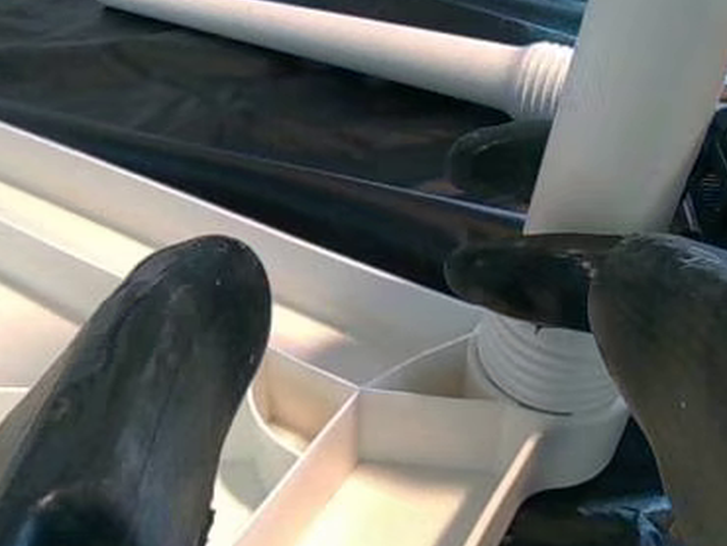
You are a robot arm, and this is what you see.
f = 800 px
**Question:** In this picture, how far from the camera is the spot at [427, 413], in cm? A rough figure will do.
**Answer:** 24 cm.

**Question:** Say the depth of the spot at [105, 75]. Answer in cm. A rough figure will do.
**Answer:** 49 cm.

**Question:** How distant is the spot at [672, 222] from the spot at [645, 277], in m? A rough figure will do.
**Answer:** 0.14 m.

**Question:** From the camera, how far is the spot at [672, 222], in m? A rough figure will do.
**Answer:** 0.22 m.

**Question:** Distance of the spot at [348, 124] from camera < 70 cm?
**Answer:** Yes.

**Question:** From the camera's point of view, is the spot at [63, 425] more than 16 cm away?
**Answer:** No.

